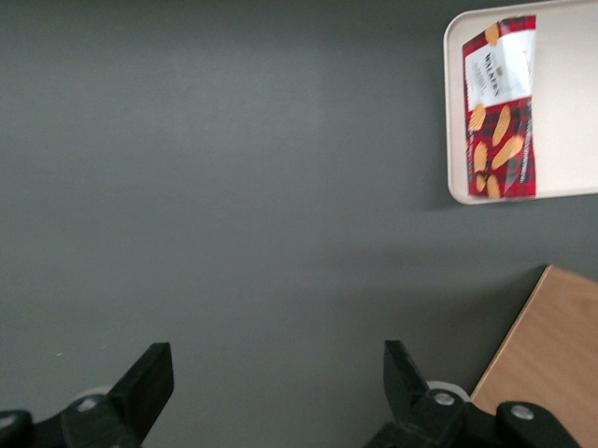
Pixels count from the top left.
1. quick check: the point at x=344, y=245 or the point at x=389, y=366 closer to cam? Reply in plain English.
The point at x=389, y=366 is in front.
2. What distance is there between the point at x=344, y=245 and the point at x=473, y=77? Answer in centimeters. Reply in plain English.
Close to 29.5 centimetres.
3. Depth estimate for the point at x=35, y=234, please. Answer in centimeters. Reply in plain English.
It's 58.8 centimetres away.
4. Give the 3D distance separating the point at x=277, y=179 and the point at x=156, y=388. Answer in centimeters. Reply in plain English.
approx 44.1 centimetres
